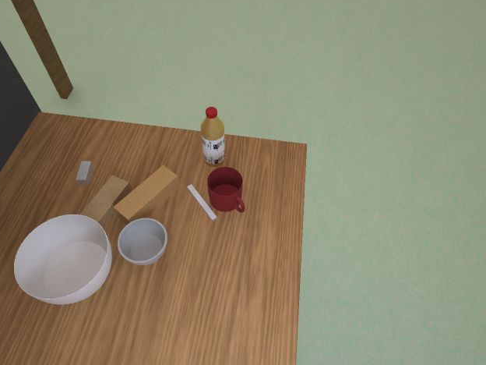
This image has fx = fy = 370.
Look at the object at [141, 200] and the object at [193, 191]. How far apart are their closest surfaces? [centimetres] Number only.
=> 2.2
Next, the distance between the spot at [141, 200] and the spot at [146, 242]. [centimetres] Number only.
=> 11.0
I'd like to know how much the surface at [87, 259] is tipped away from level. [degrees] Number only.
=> 0
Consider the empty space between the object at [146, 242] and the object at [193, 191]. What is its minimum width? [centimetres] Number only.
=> 12.7
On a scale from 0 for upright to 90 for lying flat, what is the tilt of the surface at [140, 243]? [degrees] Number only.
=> 90
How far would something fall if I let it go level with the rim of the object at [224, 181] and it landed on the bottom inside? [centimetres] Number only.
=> 8.0
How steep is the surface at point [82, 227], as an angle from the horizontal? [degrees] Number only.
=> 77
